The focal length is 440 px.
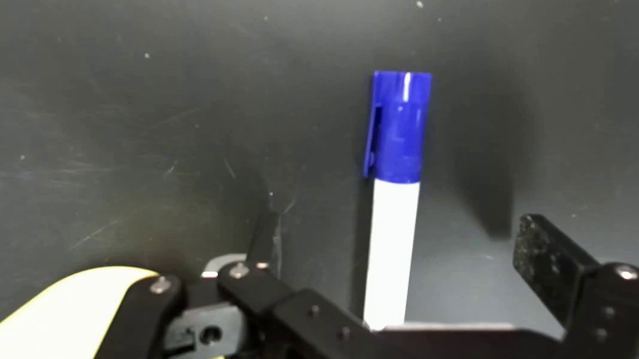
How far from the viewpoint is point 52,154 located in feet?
0.53

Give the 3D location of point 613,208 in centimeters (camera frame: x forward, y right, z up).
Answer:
(16.8, 11.2, -1.1)

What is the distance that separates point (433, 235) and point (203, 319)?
3.75 inches

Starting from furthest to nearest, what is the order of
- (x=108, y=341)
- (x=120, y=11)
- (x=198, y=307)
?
1. (x=120, y=11)
2. (x=198, y=307)
3. (x=108, y=341)

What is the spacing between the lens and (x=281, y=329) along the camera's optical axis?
3.53 inches

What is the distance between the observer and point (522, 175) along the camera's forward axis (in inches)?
6.47

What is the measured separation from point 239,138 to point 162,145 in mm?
28

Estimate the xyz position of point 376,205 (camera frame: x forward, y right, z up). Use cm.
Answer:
(15.5, 2.0, -0.9)

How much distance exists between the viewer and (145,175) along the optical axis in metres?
0.16

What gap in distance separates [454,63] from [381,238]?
6.7 centimetres

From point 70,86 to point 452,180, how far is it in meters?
0.14

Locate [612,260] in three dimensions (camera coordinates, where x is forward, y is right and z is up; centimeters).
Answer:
(17.4, 11.5, -3.2)

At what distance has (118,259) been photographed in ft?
0.57

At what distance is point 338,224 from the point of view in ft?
0.55

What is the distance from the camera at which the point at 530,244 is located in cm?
15.1

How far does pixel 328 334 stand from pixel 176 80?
10.9 cm

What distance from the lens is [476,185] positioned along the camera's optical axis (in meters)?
0.17

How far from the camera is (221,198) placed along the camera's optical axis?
166mm

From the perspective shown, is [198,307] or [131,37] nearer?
[198,307]

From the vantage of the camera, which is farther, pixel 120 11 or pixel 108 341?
pixel 120 11

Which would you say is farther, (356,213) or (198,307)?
(356,213)

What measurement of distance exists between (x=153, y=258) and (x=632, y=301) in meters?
0.15

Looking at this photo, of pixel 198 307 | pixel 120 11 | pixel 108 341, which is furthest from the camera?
pixel 120 11
